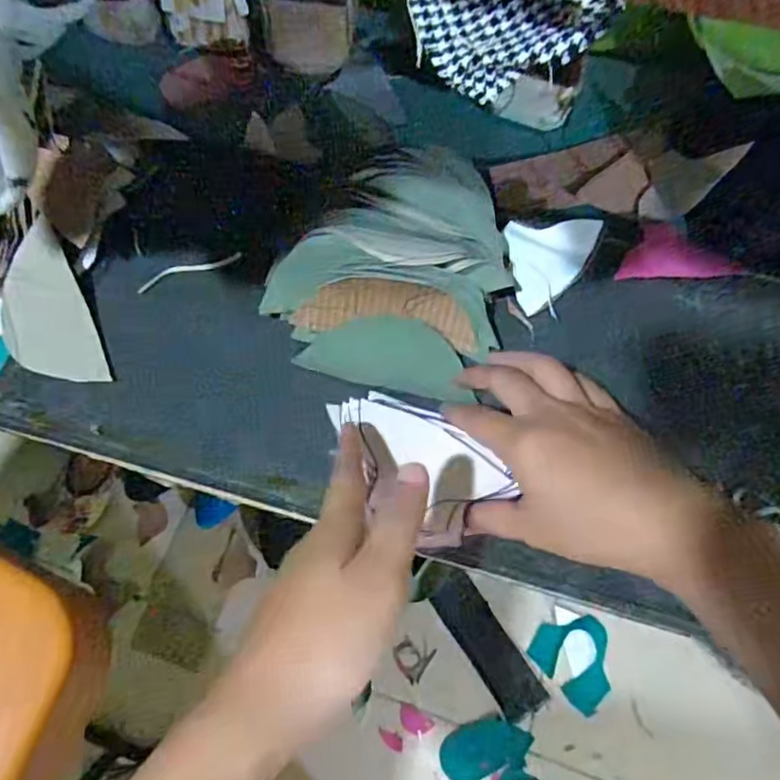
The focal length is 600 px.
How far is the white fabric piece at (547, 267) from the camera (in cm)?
40.0
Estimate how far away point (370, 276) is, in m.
0.336
